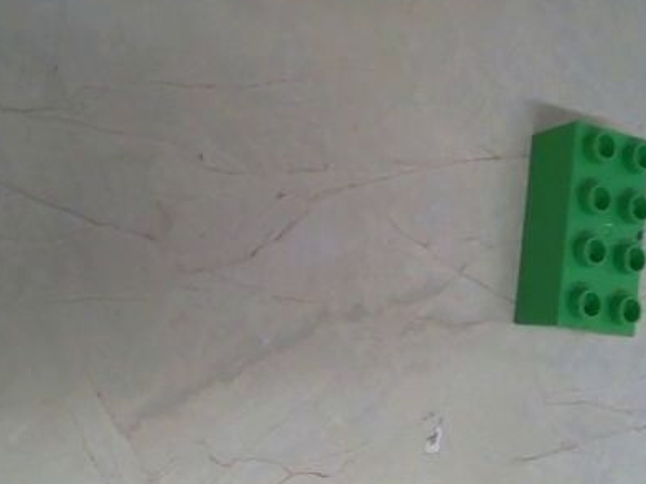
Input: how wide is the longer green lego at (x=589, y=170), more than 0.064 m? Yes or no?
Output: no
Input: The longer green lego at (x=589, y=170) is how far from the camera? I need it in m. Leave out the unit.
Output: 0.197
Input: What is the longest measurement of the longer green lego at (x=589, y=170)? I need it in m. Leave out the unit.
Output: 0.062
